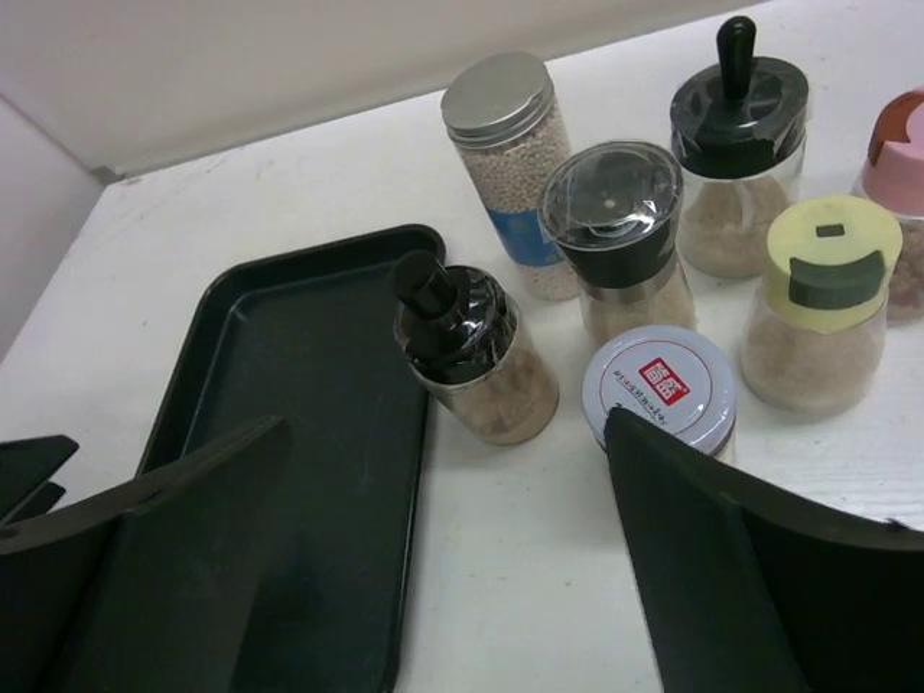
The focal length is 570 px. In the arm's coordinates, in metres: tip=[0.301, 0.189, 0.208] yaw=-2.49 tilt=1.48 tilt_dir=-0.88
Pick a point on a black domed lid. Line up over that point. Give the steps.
Black domed lid: pixel (739, 109)
Going straight down, the gripper lands at: (598, 579)
Offset right in the picture ≈ 0.118 m
Offset up in the picture ≈ 0.178 m
Picture right, in the arm's axes = (cos(yaw), sin(yaw)) = (cos(-2.49), sin(-2.49)) = (-0.795, -0.606)
Picture up, in the arm's axes = (-sin(yaw), cos(yaw)) = (0.606, -0.795)
Move = offset right × picture right + offset up × picture up = 0.118 × (-0.795, -0.606) + 0.178 × (0.606, -0.795) = (0.014, -0.213) m
Target = tip + move = (0.301, 0.189) + (0.014, -0.213) = (0.315, -0.024) m
Length of the move = √(0.014² + (-0.213)²) = 0.213 m
Lined up to begin with (within 0.02 m)? 0.213 ≥ 0.02, so no
